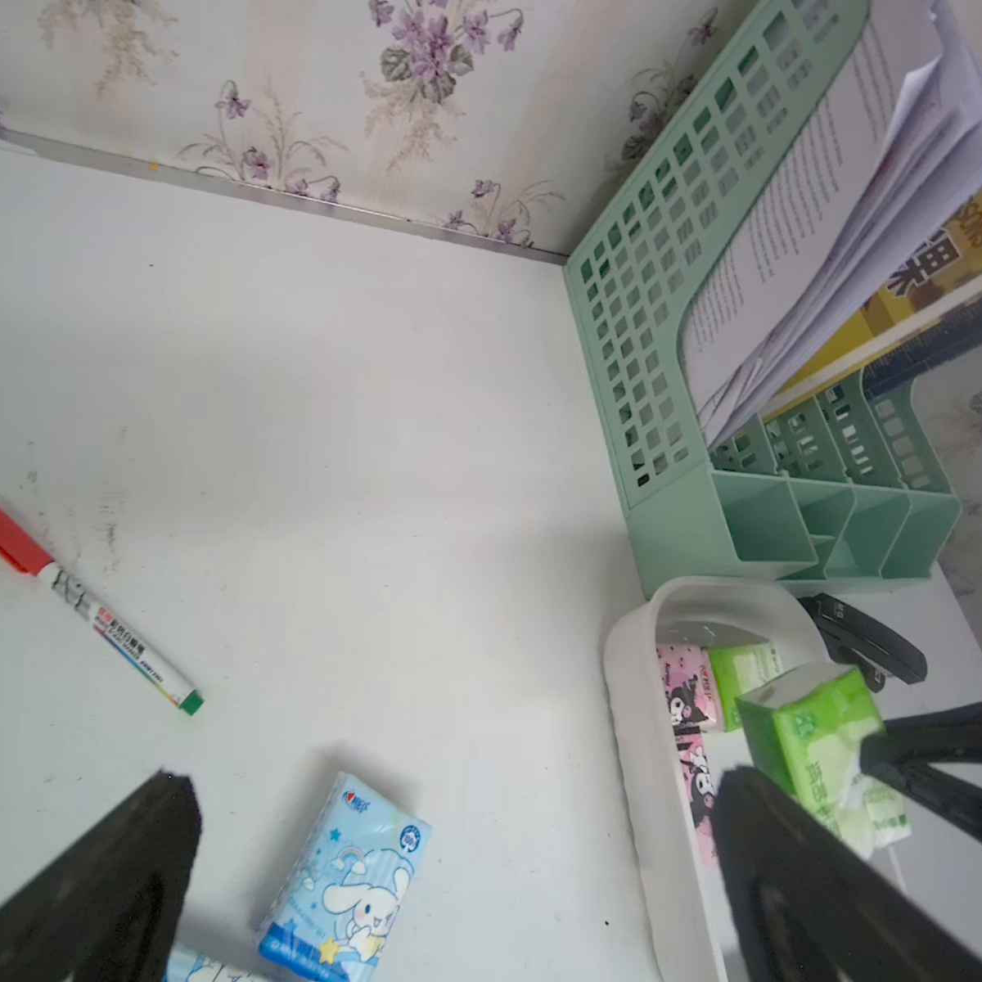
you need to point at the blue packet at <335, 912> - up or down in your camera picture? down
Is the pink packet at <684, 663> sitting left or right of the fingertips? right
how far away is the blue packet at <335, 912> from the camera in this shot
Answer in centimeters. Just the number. 25.2
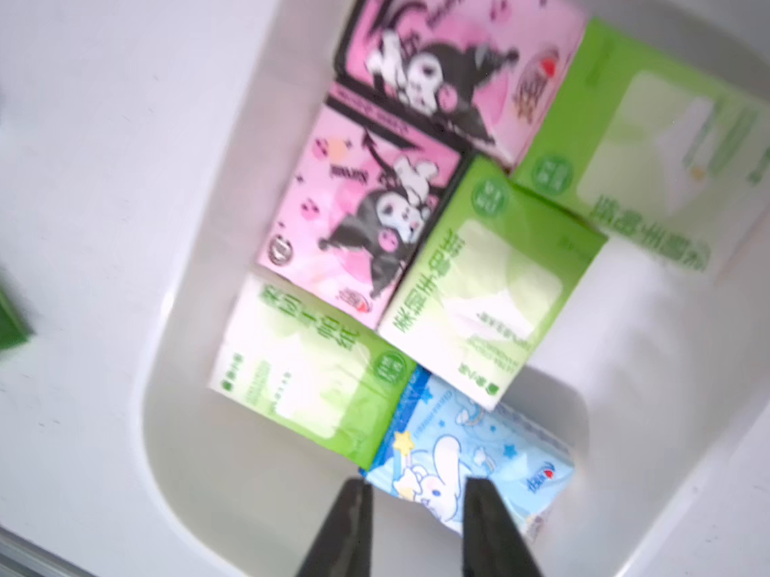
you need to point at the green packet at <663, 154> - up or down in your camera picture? up
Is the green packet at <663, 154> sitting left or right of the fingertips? right
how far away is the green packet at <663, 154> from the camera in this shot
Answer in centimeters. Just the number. 13.2
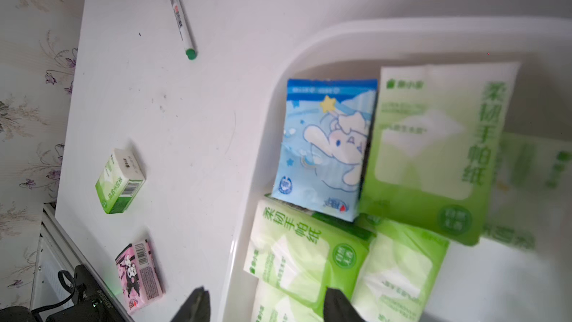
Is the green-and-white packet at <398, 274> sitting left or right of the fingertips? right
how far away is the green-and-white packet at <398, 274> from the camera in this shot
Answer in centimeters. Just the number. 14.2
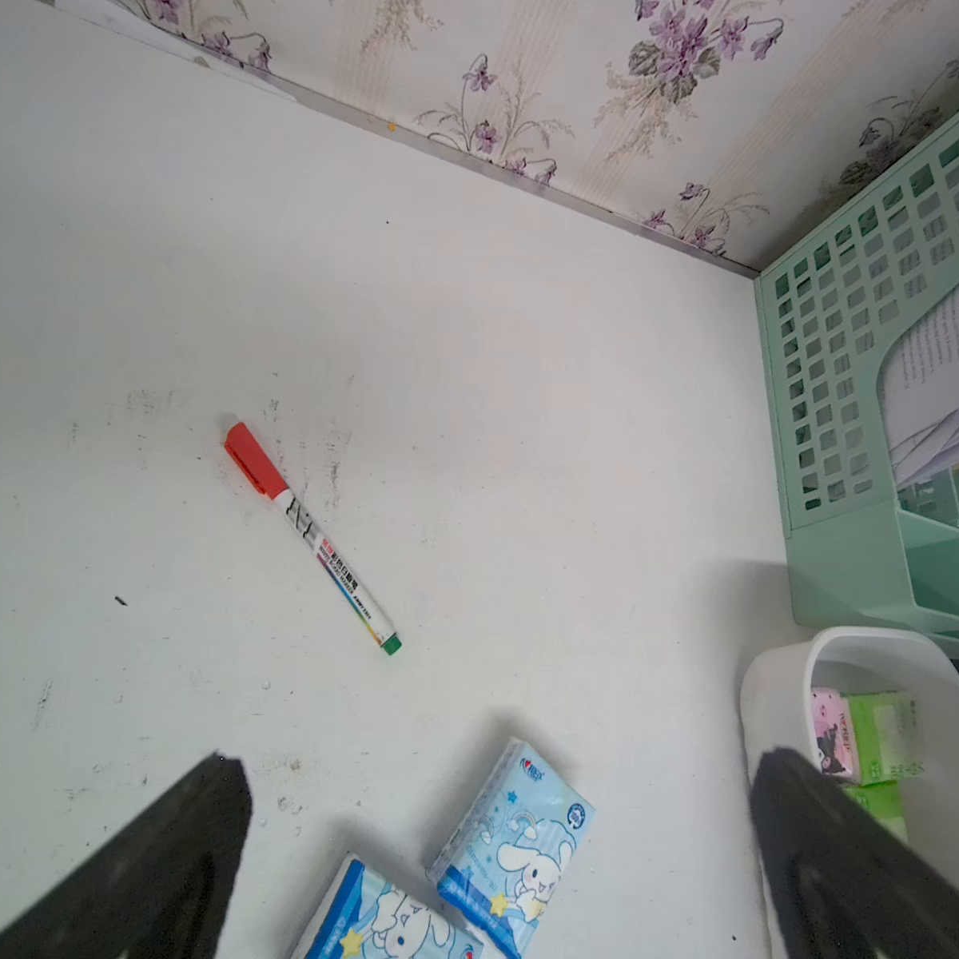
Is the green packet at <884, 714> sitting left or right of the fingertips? right
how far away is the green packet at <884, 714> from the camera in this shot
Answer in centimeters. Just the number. 37.8
